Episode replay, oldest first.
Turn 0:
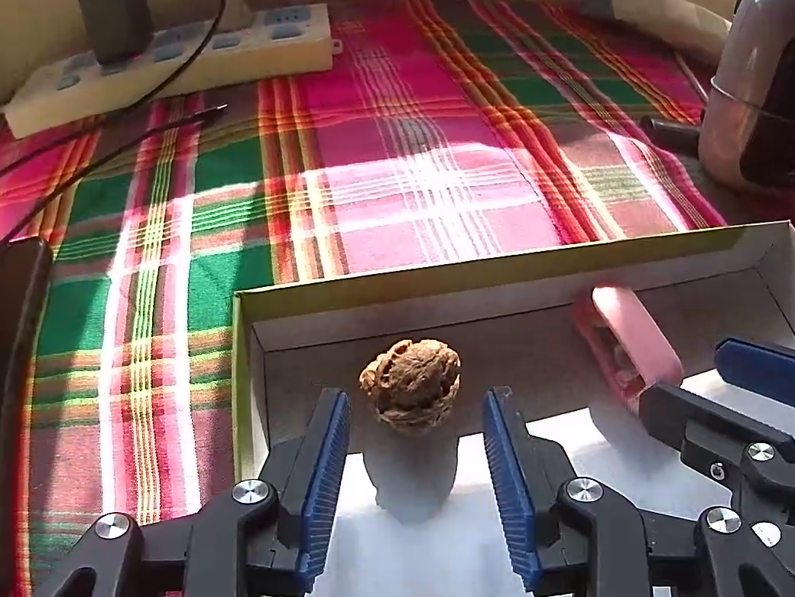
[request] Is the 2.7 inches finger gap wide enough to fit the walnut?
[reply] Yes
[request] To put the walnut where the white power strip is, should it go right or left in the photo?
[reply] Left
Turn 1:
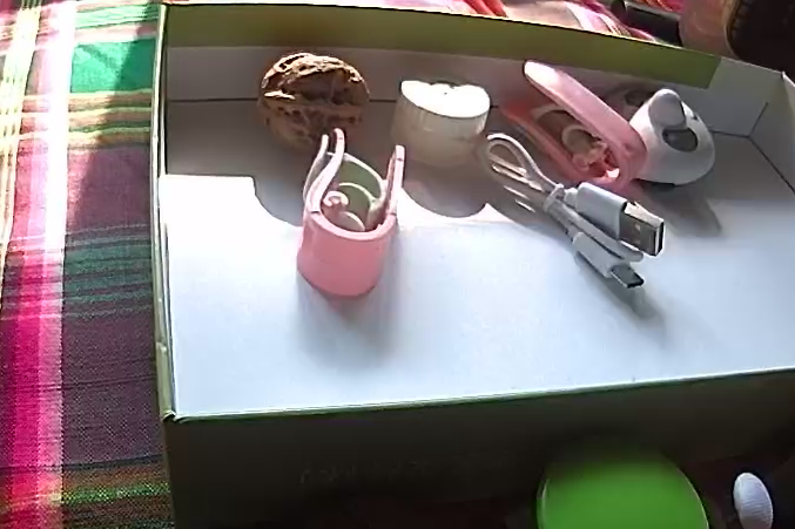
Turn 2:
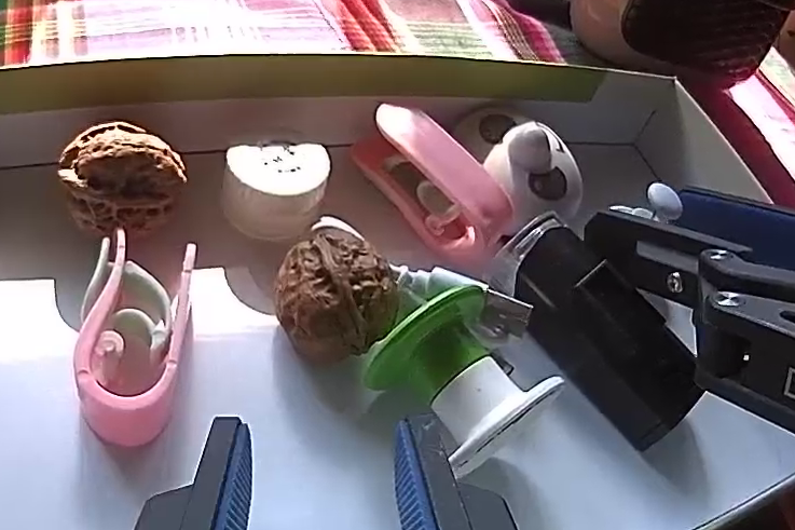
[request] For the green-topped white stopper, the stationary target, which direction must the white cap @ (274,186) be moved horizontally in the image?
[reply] Right
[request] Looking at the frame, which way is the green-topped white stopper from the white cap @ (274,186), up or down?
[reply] Down
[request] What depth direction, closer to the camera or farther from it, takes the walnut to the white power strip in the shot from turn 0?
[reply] Farther
